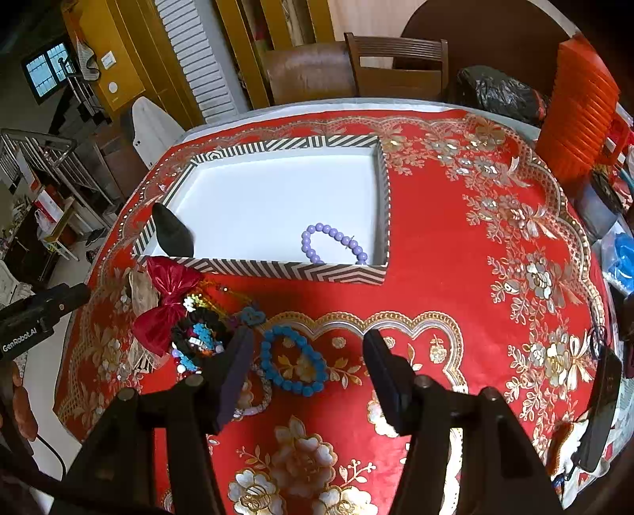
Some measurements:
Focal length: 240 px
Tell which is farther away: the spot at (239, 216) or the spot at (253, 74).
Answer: The spot at (253, 74)
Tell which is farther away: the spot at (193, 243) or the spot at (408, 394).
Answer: The spot at (193, 243)
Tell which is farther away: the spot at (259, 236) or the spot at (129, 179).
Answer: The spot at (129, 179)
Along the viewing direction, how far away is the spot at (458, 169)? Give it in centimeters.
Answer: About 29.3 cm
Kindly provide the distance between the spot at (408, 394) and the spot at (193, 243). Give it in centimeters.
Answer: About 30.5 cm
